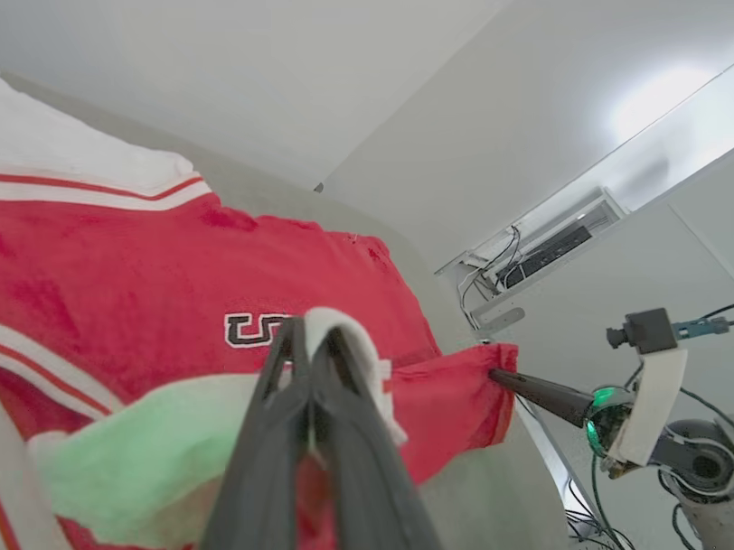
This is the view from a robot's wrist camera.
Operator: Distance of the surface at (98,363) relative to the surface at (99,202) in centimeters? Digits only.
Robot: 10.1
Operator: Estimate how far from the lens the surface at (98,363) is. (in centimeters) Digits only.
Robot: 19.0
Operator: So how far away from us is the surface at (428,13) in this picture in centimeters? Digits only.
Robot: 56.7
